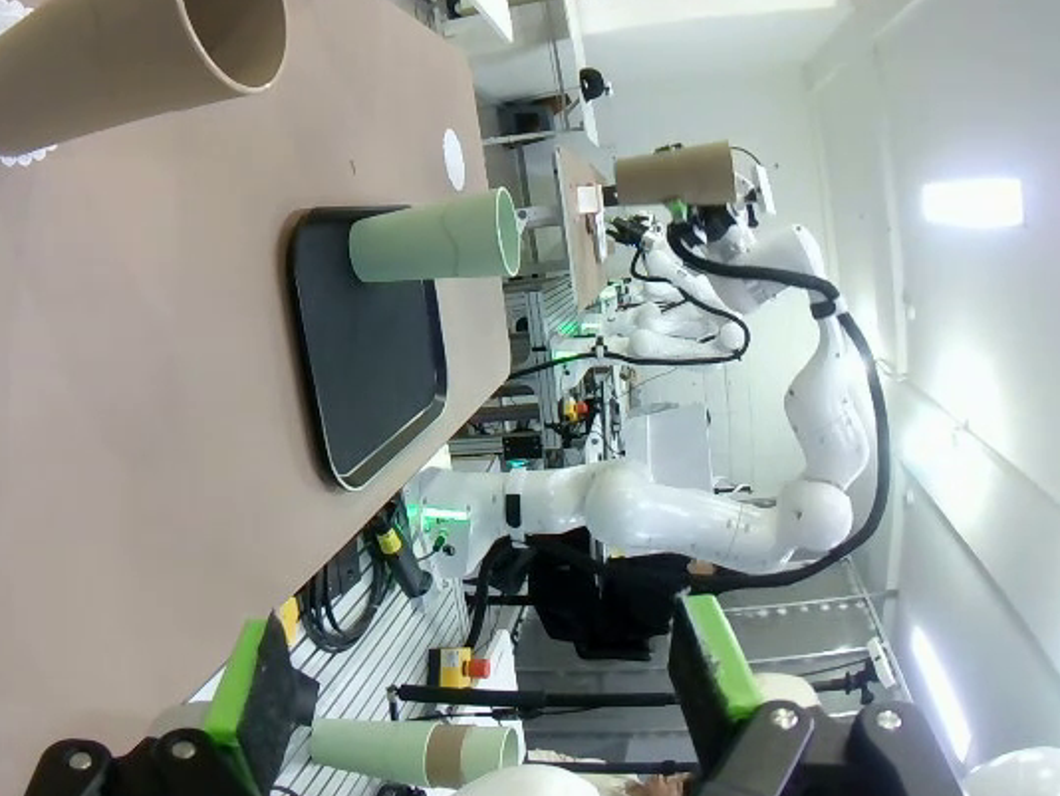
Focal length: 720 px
Would denying that the tan cup at x=173, y=26 is to the right of the mint cup at x=465, y=235 be a mistake?
=> No
Trimming a strip off just one side edge, which side, left or right, would you crop to cut out the mint cup at x=465, y=235 but keep the tan cup at x=173, y=26?
=> Right
